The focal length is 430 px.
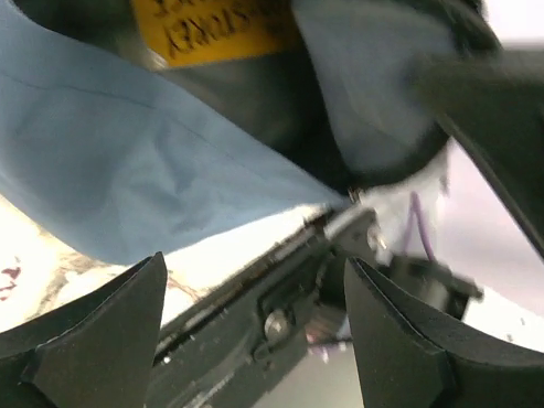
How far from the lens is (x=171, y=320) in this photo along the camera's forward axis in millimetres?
323

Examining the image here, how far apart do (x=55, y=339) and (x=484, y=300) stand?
1.157 ft

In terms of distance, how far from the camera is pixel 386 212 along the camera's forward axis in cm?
54.3

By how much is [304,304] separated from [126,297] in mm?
346

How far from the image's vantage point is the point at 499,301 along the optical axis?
0.351 metres

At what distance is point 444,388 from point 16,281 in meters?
0.238

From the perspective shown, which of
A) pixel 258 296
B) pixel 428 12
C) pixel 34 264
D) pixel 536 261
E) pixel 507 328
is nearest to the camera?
pixel 428 12

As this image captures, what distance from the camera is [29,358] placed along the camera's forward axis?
0.220 feet

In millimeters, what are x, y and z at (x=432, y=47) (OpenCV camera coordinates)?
(48, -46, 129)

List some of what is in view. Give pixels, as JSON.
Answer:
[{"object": "yellow label", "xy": [215, 20]}]

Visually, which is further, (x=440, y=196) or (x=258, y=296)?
(x=440, y=196)

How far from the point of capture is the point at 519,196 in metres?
0.127

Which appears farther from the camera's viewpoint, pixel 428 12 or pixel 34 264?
pixel 34 264

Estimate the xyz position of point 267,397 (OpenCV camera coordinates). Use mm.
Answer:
(-4, 197, 434)

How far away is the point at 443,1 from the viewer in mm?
114

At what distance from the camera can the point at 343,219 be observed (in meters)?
0.471

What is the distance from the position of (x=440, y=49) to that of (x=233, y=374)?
1.108 feet

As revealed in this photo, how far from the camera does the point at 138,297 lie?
118mm
